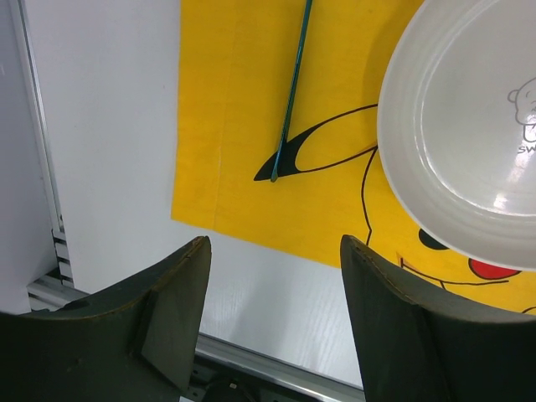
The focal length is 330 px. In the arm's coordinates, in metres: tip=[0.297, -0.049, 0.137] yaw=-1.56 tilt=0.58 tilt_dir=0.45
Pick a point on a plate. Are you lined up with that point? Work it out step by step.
Plate: pixel (456, 113)
Where the gripper would land: (316, 175)
Gap right in the image ≈ 0.090 m
Gap up in the image ≈ 0.049 m
Image right, in the arm's axes = (cos(yaw), sin(yaw)) = (cos(-1.56), sin(-1.56)) = (0.011, -1.000)
Image up, in the arm's axes = (-sin(yaw), cos(yaw)) = (1.000, 0.011)
Move = gap right × image right + gap up × image up = 0.090 × (0.011, -1.000) + 0.049 × (1.000, 0.011) = (0.050, -0.089) m
New position = tip + move = (0.297, -0.049) + (0.050, -0.089) = (0.347, -0.138) m
Length of the move = √(0.050² + (-0.089)²) = 0.102 m
Lined up (within 0.02 m)? 0.102 ≥ 0.02, so no
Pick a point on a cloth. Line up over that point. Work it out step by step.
Cloth: pixel (330, 193)
Where the gripper would land: (316, 175)
Gap right in the image ≈ 0.011 m
Gap up in the image ≈ -0.014 m
Image right, in the arm's axes = (cos(yaw), sin(yaw)) = (cos(-1.56), sin(-1.56)) = (0.011, -1.000)
Image up, in the arm's axes = (-sin(yaw), cos(yaw)) = (1.000, 0.011)
Move = gap right × image right + gap up × image up = 0.011 × (0.011, -1.000) + (-0.014) × (1.000, 0.011) = (-0.014, -0.011) m
New position = tip + move = (0.297, -0.049) + (-0.014, -0.011) = (0.283, -0.060) m
Length of the move = √((-0.014)² + (-0.011)²) = 0.018 m
Already lined up (within 0.02 m)? 0.018 < 0.02, so yes
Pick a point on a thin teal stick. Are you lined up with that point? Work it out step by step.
Thin teal stick: pixel (296, 64)
Where the gripper would land: (316, 175)
Gap right in the image ≈ -0.016 m
Gap up in the image ≈ 0.080 m
Image right, in the arm's axes = (cos(yaw), sin(yaw)) = (cos(-1.56), sin(-1.56)) = (0.011, -1.000)
Image up, in the arm's axes = (-sin(yaw), cos(yaw)) = (1.000, 0.011)
Move = gap right × image right + gap up × image up = -0.016 × (0.011, -1.000) + 0.080 × (1.000, 0.011) = (0.080, 0.017) m
New position = tip + move = (0.297, -0.049) + (0.080, 0.017) = (0.377, -0.032) m
Length of the move = √(0.080² + 0.017²) = 0.082 m
Lined up (within 0.02 m)? 0.082 ≥ 0.02, so no
